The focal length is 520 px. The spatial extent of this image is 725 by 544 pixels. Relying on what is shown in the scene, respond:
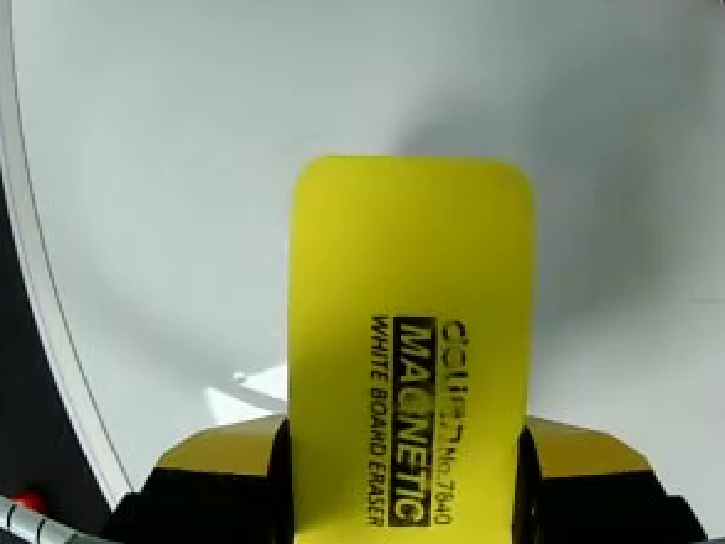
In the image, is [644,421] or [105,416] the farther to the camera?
[105,416]

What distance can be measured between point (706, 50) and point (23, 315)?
31.8cm

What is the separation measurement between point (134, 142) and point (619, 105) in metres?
0.189

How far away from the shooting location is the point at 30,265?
0.201m

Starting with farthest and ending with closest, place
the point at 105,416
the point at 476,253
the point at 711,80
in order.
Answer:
the point at 105,416 → the point at 711,80 → the point at 476,253

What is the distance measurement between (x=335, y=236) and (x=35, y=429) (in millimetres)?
208

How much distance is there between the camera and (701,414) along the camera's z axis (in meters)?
0.170

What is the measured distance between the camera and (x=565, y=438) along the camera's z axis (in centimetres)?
9.1

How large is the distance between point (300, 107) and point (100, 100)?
0.298 feet

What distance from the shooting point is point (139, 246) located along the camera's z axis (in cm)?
19.3

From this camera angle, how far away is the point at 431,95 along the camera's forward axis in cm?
17.7

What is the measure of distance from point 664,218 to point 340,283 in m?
0.138

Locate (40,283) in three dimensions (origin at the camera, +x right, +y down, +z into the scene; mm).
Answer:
(-143, 10, 200)

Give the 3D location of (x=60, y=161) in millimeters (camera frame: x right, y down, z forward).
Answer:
(-132, -43, 196)

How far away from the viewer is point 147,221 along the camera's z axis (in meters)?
0.192

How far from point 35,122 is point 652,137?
0.855 feet

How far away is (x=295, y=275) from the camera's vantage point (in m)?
0.095

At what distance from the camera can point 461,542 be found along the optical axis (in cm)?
9.5

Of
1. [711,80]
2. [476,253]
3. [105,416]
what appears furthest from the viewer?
[105,416]

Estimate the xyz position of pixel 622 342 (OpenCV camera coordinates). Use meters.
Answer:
(0.094, 0.028, 0.173)

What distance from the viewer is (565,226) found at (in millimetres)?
173

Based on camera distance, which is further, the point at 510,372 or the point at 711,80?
the point at 711,80
